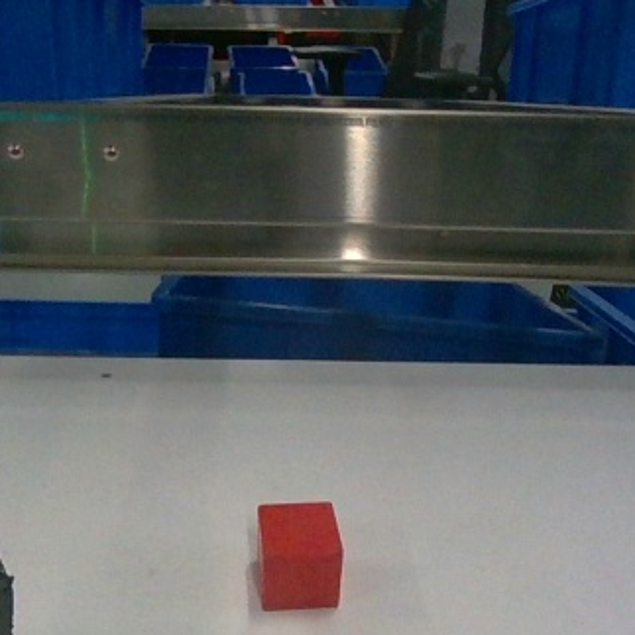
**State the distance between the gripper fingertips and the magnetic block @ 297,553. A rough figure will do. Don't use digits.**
twenty-five centimetres

